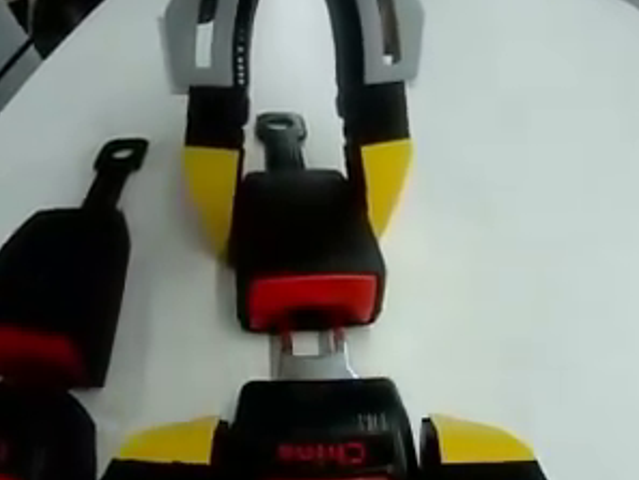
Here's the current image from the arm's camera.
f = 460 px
Query: closest to cam between the spot at (207, 67) and the spot at (472, 252)?
(A) the spot at (207, 67) (B) the spot at (472, 252)
Result: (A)
Query: Taking the spot at (577, 298) as the reference, how far behind it is the spot at (310, 65) in depth?
(A) 0.070 meters (B) 0.101 meters (C) 0.146 meters (D) 0.211 meters
Result: (C)
Query: Tell me the distance from the camera to the spot at (353, 37).
(A) 0.158 meters (B) 0.093 meters
Result: (A)
Query: Estimate the camera's range to the spot at (414, 41).
(A) 0.049 meters (B) 0.159 meters (C) 0.027 meters (D) 0.088 meters
Result: (B)
Query: Camera-to-spot at (620, 52) range?
(A) 0.473 meters (B) 0.942 meters
Result: (A)
Query: Distance, the spot at (310, 65) to the spot at (207, 67)?
(A) 0.118 meters (B) 0.206 meters
Result: (B)
